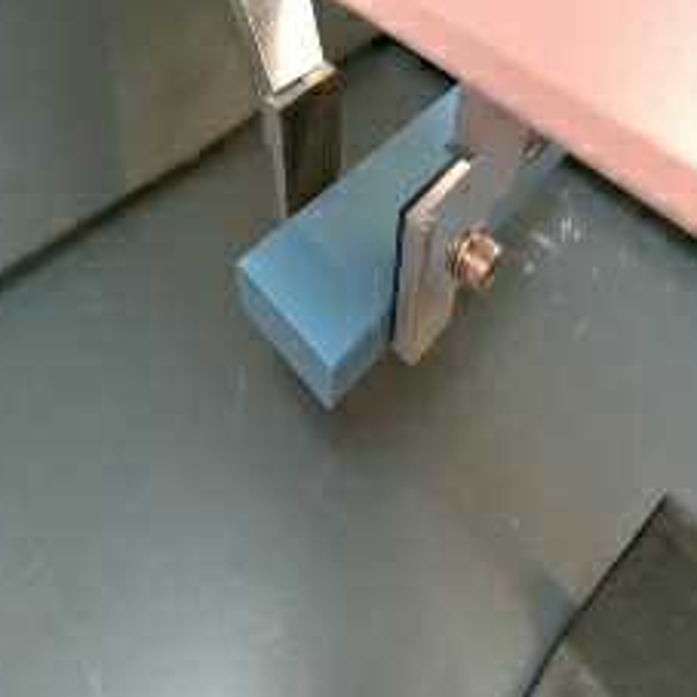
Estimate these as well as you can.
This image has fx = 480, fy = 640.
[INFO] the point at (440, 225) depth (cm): 10.8
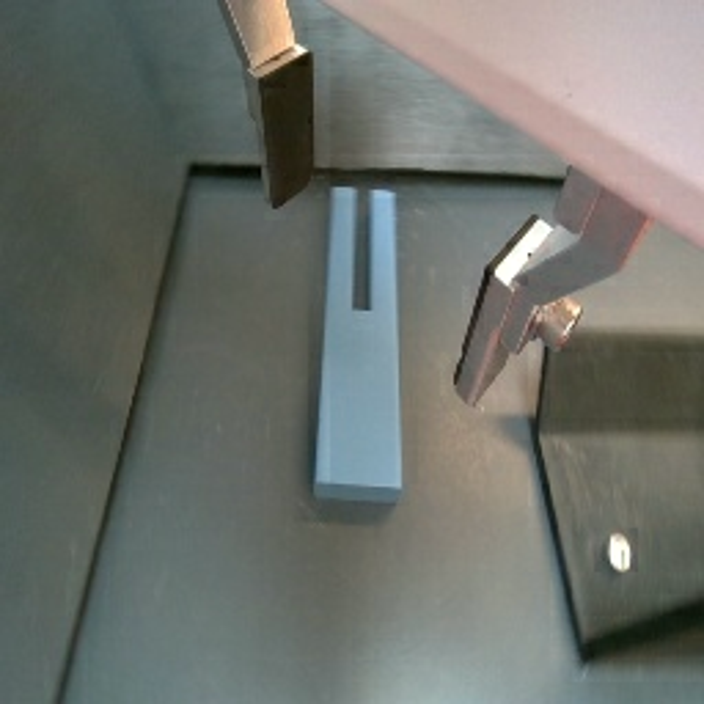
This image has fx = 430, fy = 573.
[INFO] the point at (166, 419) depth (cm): 21.9
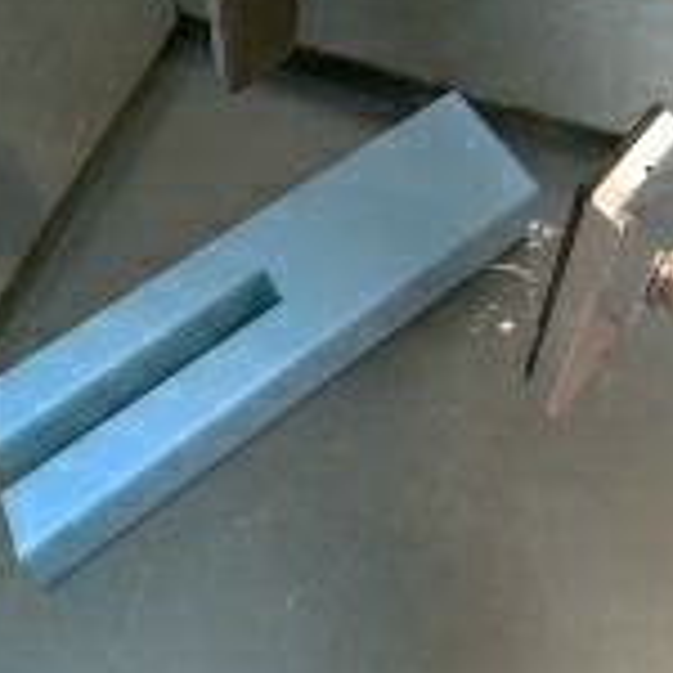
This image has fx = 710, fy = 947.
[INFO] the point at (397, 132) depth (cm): 20.9
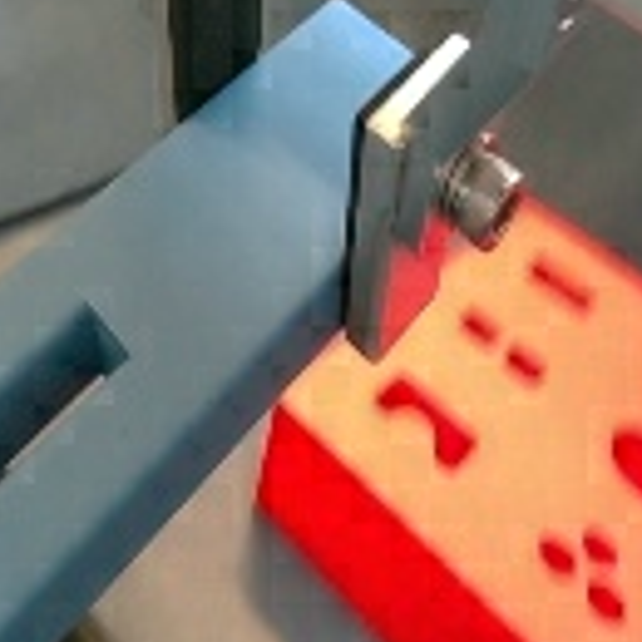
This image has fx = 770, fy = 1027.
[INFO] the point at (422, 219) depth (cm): 11.6
